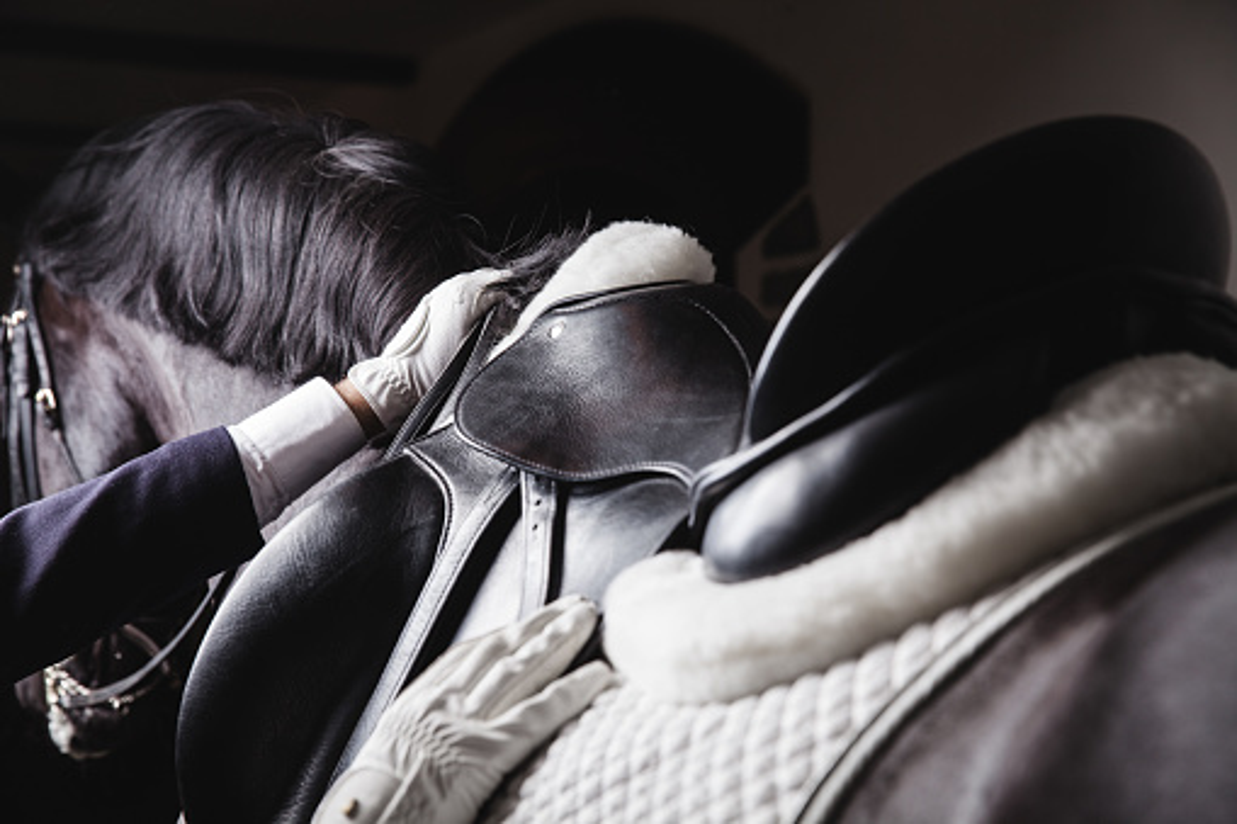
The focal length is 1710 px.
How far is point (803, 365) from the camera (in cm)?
94.3
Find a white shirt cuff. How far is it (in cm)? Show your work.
Location: (295, 446)
Opposite edges: (251, 494), (339, 397)
Span in the image = sqrt((339 - 251)^2 + (494 - 397)^2) = 131 px
True span: about 9.8 cm
Distance from the camera = focal length * true span / span in the image = 1710 * 9.8 / 131 = 127.9 cm
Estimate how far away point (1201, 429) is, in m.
0.88
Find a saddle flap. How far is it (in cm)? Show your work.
Location: (618, 385)
Opposite edges: (458, 426), (752, 353)
Span in the image = sqrt((752 - 458)^2 + (426 - 353)^2) = 303 px
True span: about 20.7 cm
Distance from the camera = focal length * true span / span in the image = 1710 * 20.7 / 303 = 116.8 cm
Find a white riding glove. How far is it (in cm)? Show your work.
Location: (424, 346)
Opposite edges: (373, 407), (489, 271)
Span in the image = sqrt((489 - 373)^2 + (407 - 271)^2) = 179 px
True span: about 13.9 cm
Distance from the camera = focal length * true span / span in the image = 1710 * 13.9 / 179 = 132.8 cm
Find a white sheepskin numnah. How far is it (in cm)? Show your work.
Location: (620, 266)
Opposite edges: (489, 356), (698, 241)
Span in the image = sqrt((698 - 489)^2 + (356 - 241)^2) = 239 px
True span: about 17.5 cm
Distance from the camera = focal length * true span / span in the image = 1710 * 17.5 / 239 = 125.2 cm
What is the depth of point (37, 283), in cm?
165.7
